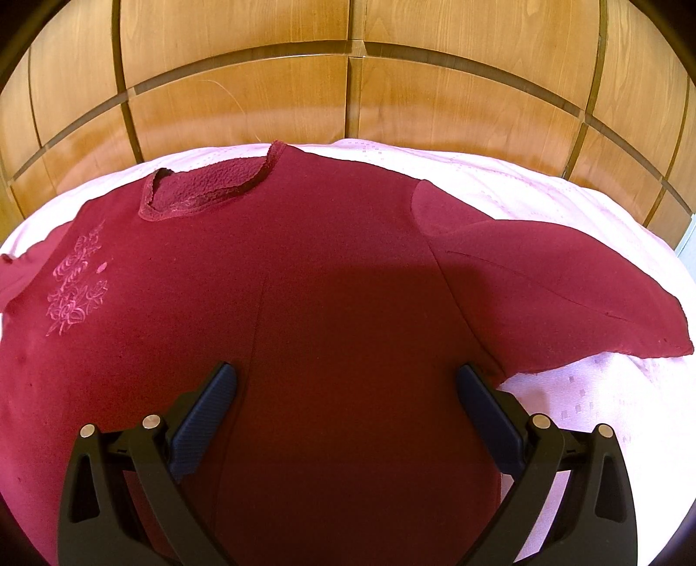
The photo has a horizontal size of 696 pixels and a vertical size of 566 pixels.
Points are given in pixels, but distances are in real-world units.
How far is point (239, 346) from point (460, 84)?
0.382m

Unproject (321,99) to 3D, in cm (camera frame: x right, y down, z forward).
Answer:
(-3.5, -25.1, 29.0)

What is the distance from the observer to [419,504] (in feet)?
0.218

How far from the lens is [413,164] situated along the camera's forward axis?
23.0cm

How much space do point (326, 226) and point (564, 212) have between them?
28.5cm

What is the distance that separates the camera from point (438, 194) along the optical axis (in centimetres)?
18.3

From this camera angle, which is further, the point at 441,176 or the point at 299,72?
the point at 299,72

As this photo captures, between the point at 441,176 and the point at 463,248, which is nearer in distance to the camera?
the point at 463,248

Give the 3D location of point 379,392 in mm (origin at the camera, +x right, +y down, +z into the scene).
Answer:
(12, 38, 94)

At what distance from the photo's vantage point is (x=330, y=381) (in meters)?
0.096

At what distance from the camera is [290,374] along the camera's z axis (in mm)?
97

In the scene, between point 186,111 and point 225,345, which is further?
point 186,111

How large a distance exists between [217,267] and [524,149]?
439 millimetres

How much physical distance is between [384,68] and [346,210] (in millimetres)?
251

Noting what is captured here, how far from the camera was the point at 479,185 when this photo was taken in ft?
0.729

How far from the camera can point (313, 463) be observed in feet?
0.251

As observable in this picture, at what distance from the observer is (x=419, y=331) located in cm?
11.0

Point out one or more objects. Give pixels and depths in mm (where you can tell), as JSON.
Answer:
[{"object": "pink embroidered flower", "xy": [73, 287]}, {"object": "wooden panelled wall", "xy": [348, 87], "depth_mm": 275}, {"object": "pink cloth", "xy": [587, 392]}]
